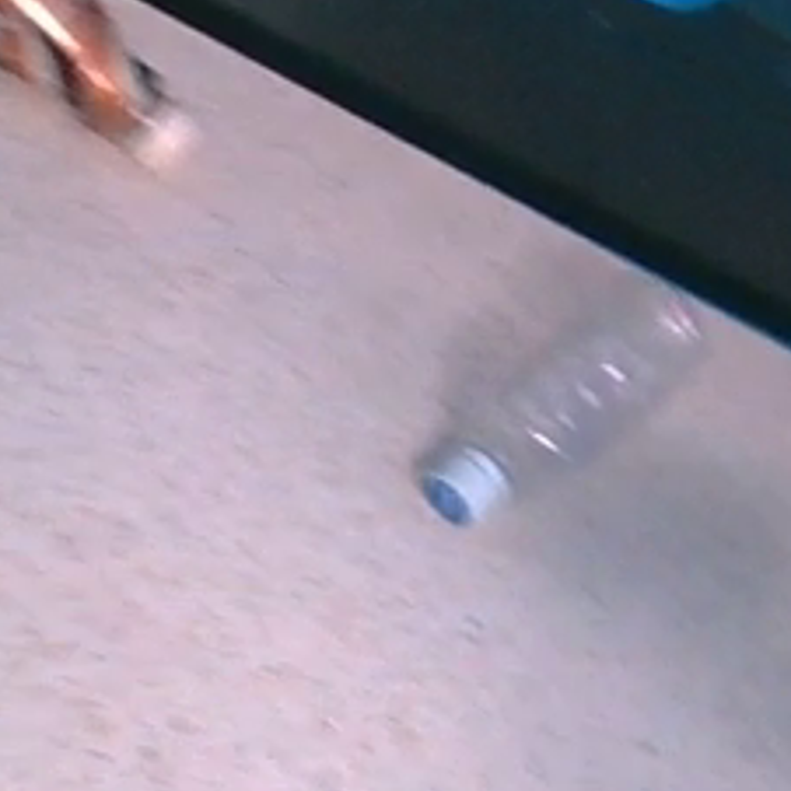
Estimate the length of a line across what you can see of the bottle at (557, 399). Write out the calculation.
True size ≈ 5.5 cm
Endpoints: (528, 364), (600, 451)
Size in the image = √((600 − 528)² + (451 − 364)²) = 113 px
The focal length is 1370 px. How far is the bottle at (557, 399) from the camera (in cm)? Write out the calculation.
Depth = focal length × true size / size in the image = 1370 × 5.5 / 113 = 66.7 cm
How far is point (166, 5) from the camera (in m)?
0.680
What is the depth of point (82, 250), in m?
0.573
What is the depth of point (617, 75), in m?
0.706
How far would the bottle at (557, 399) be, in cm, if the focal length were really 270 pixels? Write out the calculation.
Depth = focal length × true size / size in the image = 270 × 5.5 / 113 = 13.1 cm
